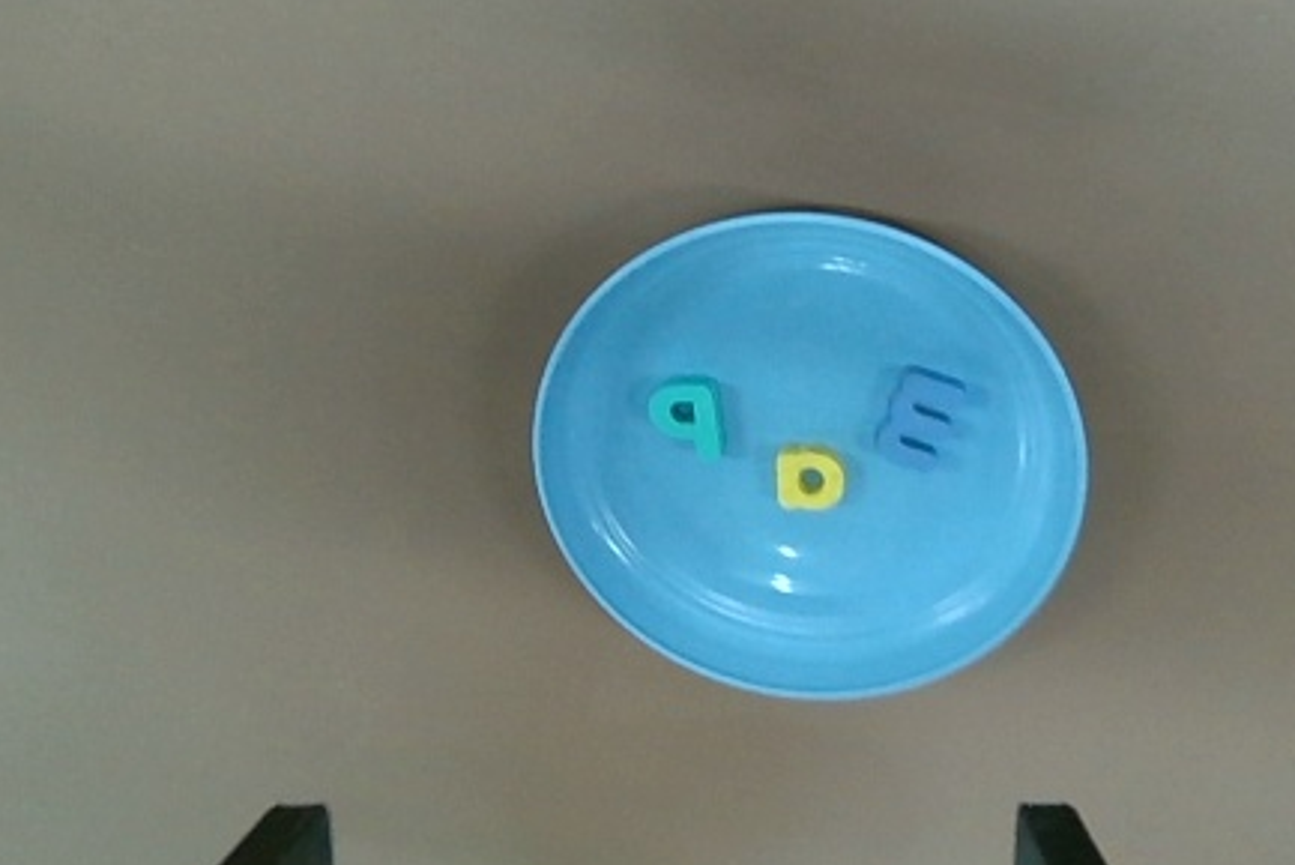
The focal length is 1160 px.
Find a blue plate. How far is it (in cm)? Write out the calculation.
Position in the image: (811, 444)
Opposite edges: (536, 454), (1084, 454)
Size in pixels = 1084 - 536 = 548 px
Actual size ~ 19.4 cm
Distance from the camera = focal length * actual size / size in pixels = 1160 * 19.4 / 548 = 41.1 cm
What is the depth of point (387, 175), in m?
0.410
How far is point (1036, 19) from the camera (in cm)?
36.4
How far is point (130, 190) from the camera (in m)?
0.423
